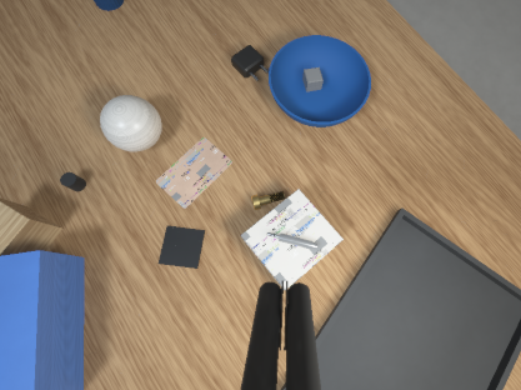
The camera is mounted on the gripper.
sideways alignment to the tile located at (x=181, y=246) ... 12.8 centimeters to the left
Wrist-cam up/down from the gripper's centerline toward the card located at (x=194, y=173) ... Up
gripper-closest of the plug located at (x=295, y=240) and the bolt located at (x=266, y=199) ... The plug
the ball located at (x=130, y=123) alignment move from the tool axis ... 17.6 centimeters to the left, 8.1 centimeters up
the block located at (x=26, y=336) left or right of hand ... Left
L/R of the card located at (x=194, y=173) w.r.t. gripper ... Left
estimated depth of the ball located at (x=130, y=123) ... 34.9 centimeters
